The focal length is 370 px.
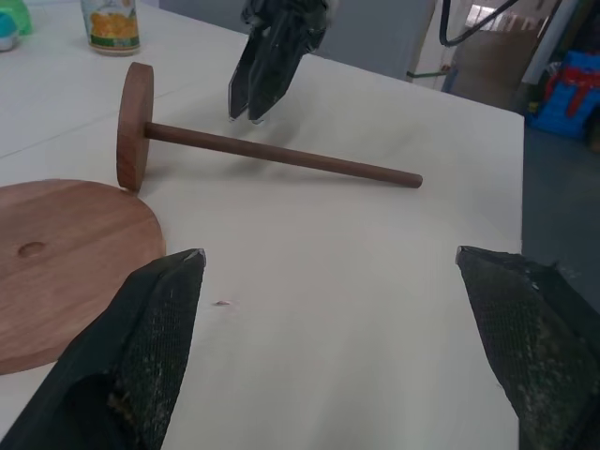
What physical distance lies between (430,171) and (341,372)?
0.781 ft

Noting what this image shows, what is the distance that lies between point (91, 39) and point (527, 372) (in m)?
0.55

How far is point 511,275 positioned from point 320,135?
315mm

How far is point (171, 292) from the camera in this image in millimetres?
78

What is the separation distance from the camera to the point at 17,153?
11.03 inches

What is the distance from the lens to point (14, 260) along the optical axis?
0.619 ft

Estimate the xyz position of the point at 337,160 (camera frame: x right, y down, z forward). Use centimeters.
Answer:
(2.9, -5.3, 30.1)

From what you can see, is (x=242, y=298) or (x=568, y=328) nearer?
(x=568, y=328)

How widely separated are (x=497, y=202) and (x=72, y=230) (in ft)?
1.08

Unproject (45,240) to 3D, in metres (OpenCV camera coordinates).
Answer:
(-0.141, 0.008, 0.201)

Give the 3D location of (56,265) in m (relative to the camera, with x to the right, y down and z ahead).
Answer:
(-0.127, 0.021, 0.190)

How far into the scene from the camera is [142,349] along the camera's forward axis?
0.208 feet

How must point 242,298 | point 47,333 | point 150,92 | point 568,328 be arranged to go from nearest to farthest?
point 568,328
point 47,333
point 242,298
point 150,92

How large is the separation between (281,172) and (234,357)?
170 mm

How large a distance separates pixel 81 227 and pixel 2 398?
94 millimetres

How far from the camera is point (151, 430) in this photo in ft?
0.22

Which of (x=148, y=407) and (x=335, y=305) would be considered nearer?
(x=148, y=407)

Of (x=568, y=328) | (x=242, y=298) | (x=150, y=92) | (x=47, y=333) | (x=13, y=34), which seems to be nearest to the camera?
(x=568, y=328)

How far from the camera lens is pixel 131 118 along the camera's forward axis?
230mm

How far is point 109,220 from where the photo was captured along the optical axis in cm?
22.2

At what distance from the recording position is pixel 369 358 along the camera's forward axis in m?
0.19

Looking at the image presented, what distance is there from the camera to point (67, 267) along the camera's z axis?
0.19m

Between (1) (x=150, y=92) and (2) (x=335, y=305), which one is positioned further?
(1) (x=150, y=92)
